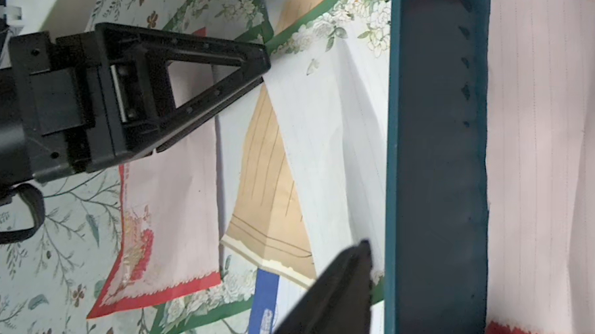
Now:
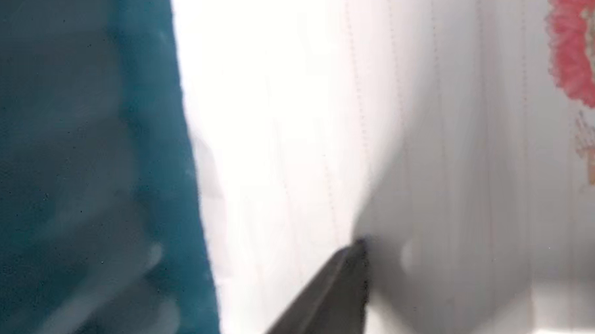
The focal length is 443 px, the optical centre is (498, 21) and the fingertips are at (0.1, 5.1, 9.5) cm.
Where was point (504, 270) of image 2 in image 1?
out of view
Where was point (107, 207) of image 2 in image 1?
[457, 88]
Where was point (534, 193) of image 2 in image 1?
out of view
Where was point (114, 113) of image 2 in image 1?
[463, 56]
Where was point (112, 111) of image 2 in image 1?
[463, 56]
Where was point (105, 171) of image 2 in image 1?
[458, 75]
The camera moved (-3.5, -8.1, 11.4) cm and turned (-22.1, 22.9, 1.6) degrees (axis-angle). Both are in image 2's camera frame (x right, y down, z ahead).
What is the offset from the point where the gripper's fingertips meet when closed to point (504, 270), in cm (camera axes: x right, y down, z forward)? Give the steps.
Match in image 1: out of view, so can't triangulate
Depth by eye ≈ 9.2 cm
Right of the camera ≈ 0.1 cm
Down from the camera ≈ 4.8 cm
From the fingertips = (right, down, depth) − fingertips = (0.1, 4.8, 9.2) − (0.1, 5.1, 9.5) = (0.0, -0.3, -0.3) cm
Is that point where the fingertips would close? yes
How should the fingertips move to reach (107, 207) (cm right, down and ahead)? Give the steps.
Match in image 1: (457, 88)
Lens distortion: small
Corrected for the turn = (457, 88) rotated by (22.1, -22.9, -1.6) degrees = (255, -86)
Shift in y = -86 − 207 = -293 px
Pixels from centre = -86 − 21 = -107 px
Depth = (focal length × move down − pixels from centre × move ahead) / shift = (443 × (-8.1) − (-107) × 11.4) / (-293) = (-3588.3 − (-1219.8)) / (-293) = -2368.5 / (-293) = 8.1 cm
Right of the camera ≈ -7.2 cm
Down from the camera ≈ 3.2 cm
From the fingertips = (right, down, depth) − fingertips = (-7.2, 3.2, 8.1) − (0.1, 5.1, 9.5) = (-7.3, -1.9, -1.4) cm
Is that point where the fingertips would close? no
